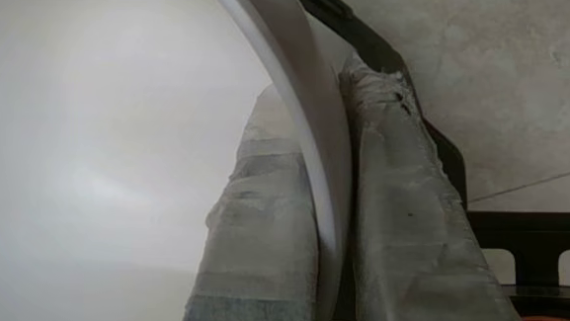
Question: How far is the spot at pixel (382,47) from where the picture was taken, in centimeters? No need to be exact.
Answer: 57 cm

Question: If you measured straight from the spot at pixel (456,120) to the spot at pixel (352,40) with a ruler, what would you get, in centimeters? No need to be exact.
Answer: 28 cm

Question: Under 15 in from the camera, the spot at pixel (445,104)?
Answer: No

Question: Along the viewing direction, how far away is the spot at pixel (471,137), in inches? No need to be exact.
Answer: 31 in

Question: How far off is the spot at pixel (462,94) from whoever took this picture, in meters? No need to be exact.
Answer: 0.76 m

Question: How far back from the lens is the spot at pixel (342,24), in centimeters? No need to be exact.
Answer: 54 cm

